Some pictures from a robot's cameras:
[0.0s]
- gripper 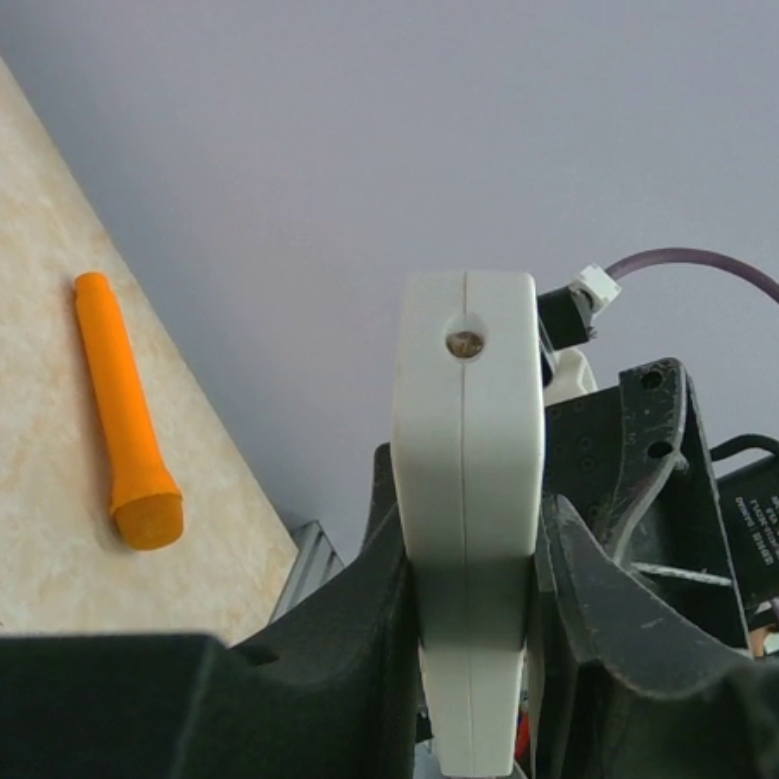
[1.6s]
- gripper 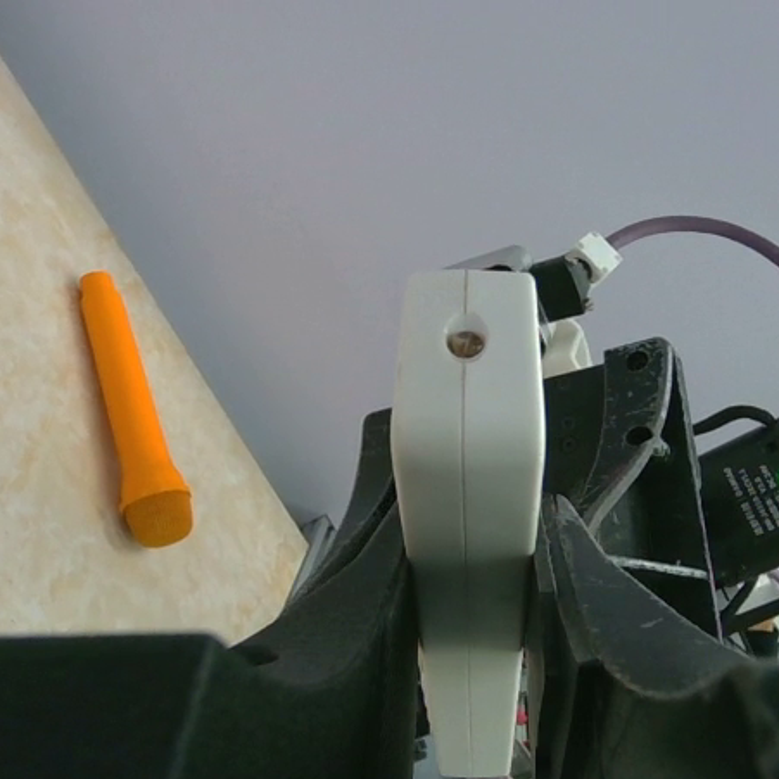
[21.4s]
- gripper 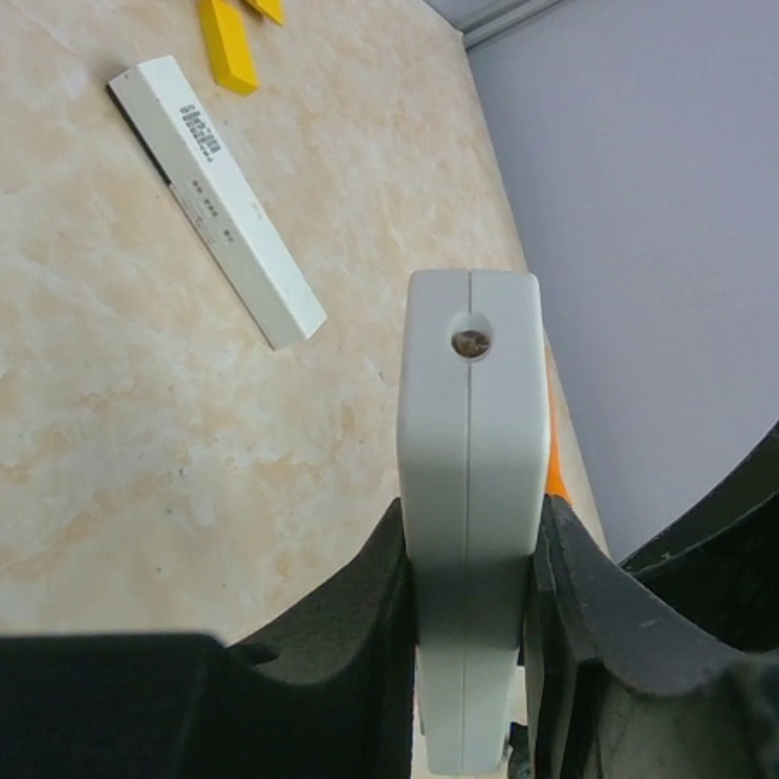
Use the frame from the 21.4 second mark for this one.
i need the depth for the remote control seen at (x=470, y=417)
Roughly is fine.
4 in
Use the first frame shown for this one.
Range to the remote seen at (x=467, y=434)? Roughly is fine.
4 in
